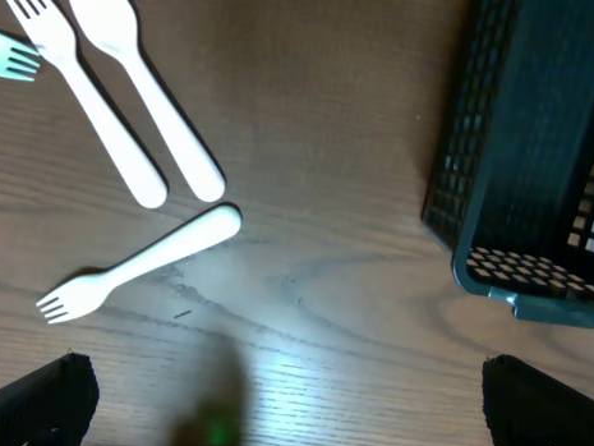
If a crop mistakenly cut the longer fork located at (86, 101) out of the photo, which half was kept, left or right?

Right.

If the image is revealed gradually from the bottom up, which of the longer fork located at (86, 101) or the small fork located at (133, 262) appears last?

The longer fork.

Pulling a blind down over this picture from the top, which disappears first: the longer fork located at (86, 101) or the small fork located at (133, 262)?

The longer fork.

